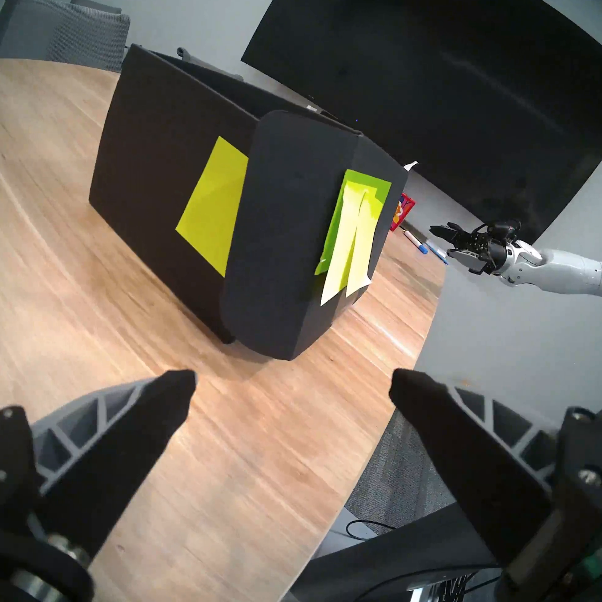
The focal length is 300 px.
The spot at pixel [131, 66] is 14 centimetres above the table.
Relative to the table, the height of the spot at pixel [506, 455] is 15 centimetres.
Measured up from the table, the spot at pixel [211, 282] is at 4 centimetres.
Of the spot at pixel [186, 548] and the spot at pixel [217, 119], the spot at pixel [217, 119] is higher.
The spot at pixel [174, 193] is 8 centimetres above the table.
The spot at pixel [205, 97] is 15 centimetres above the table.
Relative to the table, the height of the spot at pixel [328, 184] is 15 centimetres.
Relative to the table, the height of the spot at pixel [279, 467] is 0 centimetres.
